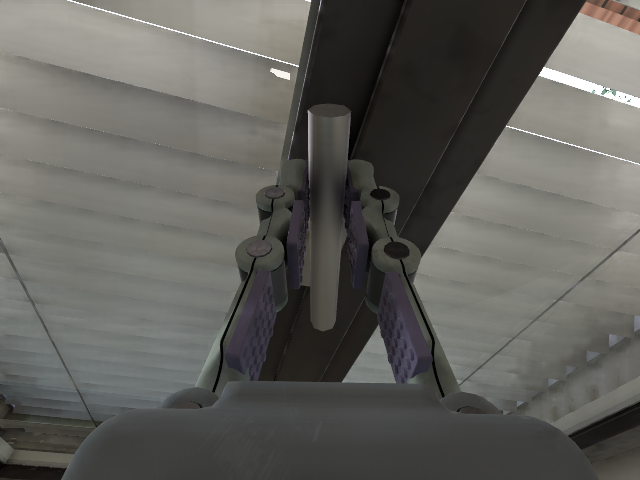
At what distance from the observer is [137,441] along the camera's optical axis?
45 mm

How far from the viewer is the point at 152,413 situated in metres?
0.049

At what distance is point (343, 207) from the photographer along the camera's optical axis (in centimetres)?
14.4

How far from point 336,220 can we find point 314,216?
10mm

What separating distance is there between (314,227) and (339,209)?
0.015 metres

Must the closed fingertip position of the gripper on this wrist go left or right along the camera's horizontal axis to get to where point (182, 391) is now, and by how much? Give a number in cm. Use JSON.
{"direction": "left", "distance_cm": 3.1}

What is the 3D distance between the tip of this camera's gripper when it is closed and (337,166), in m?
0.019

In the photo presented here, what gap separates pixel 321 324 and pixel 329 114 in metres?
0.124

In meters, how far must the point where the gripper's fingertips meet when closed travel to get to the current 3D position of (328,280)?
0.047

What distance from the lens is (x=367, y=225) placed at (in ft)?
0.360

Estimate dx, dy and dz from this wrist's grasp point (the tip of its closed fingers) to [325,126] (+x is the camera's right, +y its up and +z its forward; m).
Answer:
(-0.001, 0.024, -0.025)

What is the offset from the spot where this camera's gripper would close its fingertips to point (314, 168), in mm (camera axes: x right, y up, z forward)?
(-5, 12, -13)

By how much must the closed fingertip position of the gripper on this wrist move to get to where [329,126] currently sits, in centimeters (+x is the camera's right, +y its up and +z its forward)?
(0.0, 2.4, -2.6)

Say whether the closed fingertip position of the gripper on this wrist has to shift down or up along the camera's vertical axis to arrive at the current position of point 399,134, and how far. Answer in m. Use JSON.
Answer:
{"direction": "up", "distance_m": 0.044}

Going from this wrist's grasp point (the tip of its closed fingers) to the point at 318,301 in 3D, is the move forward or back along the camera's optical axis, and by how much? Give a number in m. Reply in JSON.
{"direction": "forward", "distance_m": 0.039}

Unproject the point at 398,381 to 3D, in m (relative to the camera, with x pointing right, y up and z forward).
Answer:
(0.021, -0.038, 0.085)

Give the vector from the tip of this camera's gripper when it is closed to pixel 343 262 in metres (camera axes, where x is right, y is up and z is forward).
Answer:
(0.016, -0.035, 0.111)

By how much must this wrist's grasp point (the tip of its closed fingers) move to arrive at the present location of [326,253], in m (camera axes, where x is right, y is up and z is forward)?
(0.000, -0.024, 0.014)

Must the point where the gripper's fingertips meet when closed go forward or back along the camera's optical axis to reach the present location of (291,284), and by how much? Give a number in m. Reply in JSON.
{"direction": "back", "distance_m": 0.026}

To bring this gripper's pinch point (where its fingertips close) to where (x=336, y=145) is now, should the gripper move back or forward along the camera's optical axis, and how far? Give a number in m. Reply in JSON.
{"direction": "back", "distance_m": 0.020}
